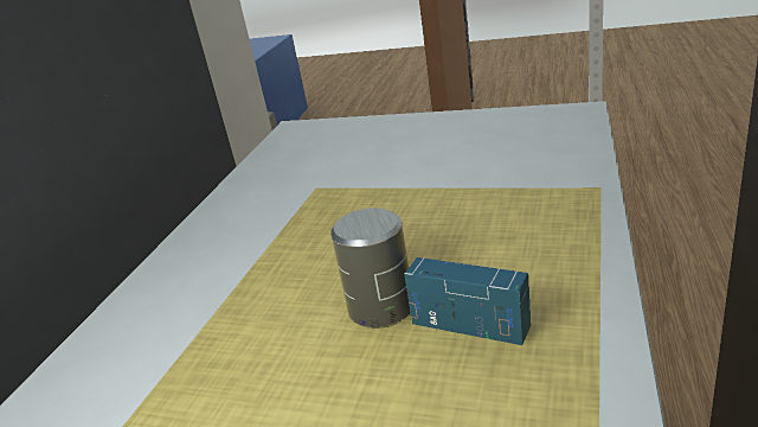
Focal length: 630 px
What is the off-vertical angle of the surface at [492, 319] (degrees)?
0 degrees
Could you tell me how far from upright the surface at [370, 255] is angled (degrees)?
0 degrees
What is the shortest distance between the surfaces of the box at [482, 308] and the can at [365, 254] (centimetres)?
0.7 centimetres
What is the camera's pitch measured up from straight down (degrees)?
62 degrees
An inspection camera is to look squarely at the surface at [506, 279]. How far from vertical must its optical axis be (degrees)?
0 degrees
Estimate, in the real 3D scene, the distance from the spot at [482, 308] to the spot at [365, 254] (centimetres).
12.6 centimetres
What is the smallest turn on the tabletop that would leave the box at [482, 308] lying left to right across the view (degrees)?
27 degrees
